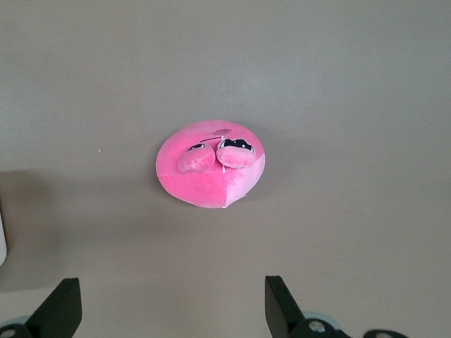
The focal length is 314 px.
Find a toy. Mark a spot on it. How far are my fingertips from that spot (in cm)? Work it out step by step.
Where the fingertips would meet: pixel (173, 282), depth ≈ 16.4 cm
Toy: pixel (212, 172), depth ≈ 47.1 cm
Ahead = object depth - fingertip depth = 47.1 - 16.4 = 30.7 cm
Right of the fingertips ≈ 3.8 cm
Down from the fingertips ≈ -5.4 cm
Distance = √(ahead² + right² + down²) = √(30.7² + 3.8² + (-5.4)²) = 31.4 cm
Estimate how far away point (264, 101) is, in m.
0.606
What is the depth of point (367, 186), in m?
0.626
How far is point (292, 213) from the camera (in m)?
0.637
